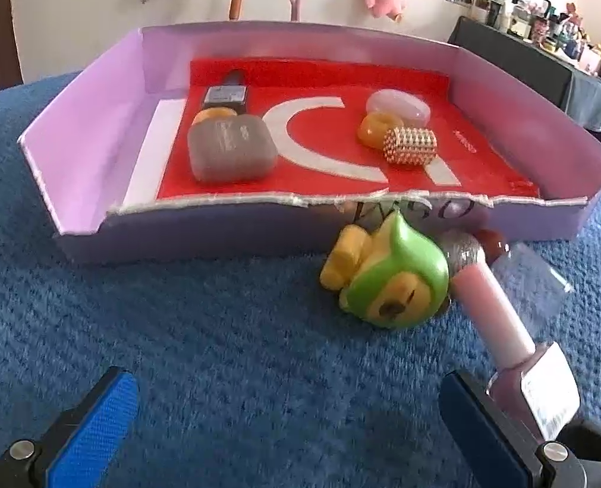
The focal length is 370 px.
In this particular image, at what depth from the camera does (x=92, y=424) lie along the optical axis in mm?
73

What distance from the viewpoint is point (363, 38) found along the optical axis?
298 millimetres

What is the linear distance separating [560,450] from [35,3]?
1.60 meters

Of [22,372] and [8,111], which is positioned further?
[8,111]

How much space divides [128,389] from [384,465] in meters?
0.09

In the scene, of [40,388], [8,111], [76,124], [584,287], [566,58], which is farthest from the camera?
[566,58]

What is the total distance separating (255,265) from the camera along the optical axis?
159 mm

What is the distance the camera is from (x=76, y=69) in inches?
43.41

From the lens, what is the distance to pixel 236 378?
4.71 inches

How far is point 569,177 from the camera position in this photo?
0.21m

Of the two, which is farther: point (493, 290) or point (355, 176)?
point (355, 176)

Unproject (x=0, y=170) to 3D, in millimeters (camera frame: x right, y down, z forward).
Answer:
(-220, -59, 201)

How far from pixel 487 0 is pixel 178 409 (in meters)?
1.79

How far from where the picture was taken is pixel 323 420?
0.366 feet

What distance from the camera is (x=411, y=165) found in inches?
9.49

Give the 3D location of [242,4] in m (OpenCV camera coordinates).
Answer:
(-0.198, -0.871, 1.113)

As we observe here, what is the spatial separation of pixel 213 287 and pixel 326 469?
0.08 metres

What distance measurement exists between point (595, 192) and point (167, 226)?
25.5 cm

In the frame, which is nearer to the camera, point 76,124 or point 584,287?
point 76,124

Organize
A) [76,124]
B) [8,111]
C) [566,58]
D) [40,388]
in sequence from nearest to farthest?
[40,388]
[76,124]
[8,111]
[566,58]

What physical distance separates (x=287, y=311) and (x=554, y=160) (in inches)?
9.06

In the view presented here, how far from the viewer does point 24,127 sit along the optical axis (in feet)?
0.83

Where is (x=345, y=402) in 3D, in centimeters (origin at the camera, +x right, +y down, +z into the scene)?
(1.6, 5.4, 11.7)
